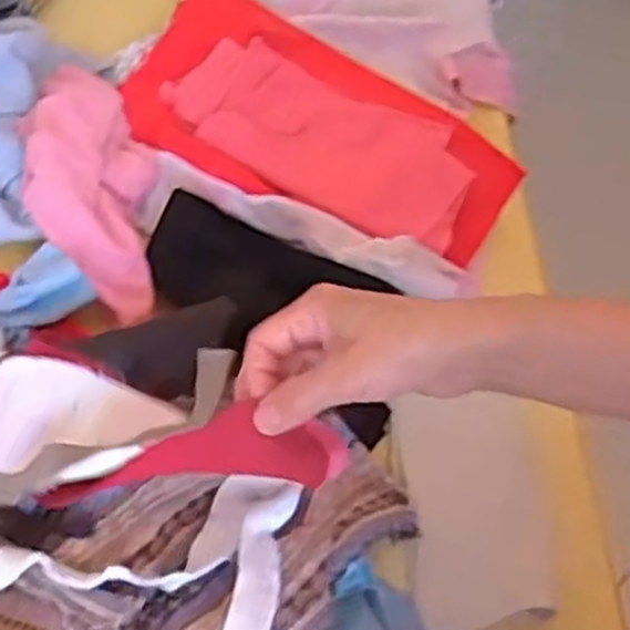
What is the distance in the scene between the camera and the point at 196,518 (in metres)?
0.561

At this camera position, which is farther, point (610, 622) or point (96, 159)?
point (96, 159)

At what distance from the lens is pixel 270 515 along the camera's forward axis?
545 millimetres

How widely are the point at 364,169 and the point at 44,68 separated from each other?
0.929 ft

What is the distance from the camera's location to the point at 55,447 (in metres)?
0.516

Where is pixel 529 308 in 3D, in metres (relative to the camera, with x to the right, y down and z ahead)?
(0.100, -0.004, 0.429)

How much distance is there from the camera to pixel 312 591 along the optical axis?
516 millimetres

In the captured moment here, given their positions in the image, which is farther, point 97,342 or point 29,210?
point 29,210

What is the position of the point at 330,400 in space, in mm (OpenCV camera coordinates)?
(7, 40, 437)

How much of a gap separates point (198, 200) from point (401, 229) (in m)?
0.160

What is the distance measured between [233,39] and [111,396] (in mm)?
379

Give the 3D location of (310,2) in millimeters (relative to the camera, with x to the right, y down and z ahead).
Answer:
(-4, -301, 829)

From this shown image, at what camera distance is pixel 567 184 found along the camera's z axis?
216.5 cm

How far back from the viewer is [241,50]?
2.517ft

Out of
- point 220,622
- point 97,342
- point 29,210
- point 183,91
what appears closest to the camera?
point 220,622

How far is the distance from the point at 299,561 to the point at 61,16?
568 millimetres

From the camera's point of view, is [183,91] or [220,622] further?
[183,91]

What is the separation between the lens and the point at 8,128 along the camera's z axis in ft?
2.247

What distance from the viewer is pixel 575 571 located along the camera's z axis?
0.611m

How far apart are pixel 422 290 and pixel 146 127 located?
0.266 meters

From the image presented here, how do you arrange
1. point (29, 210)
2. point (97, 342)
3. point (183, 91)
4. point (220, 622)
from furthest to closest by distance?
point (183, 91)
point (29, 210)
point (97, 342)
point (220, 622)

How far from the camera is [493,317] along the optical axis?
0.425 m

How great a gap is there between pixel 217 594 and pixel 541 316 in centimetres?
24.6
